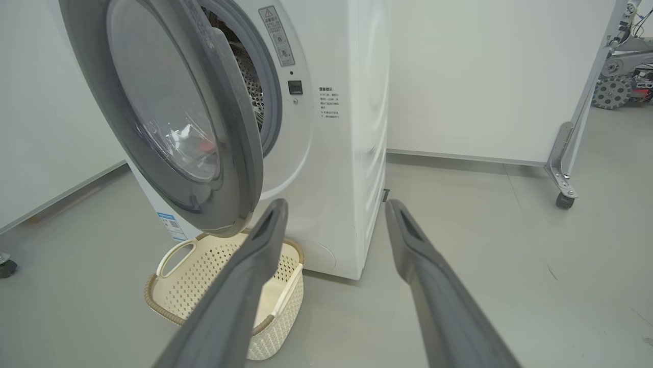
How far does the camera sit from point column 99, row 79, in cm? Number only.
47
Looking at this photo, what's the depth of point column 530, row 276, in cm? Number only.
63
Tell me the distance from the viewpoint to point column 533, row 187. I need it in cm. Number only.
93
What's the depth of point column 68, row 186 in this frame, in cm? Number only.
98
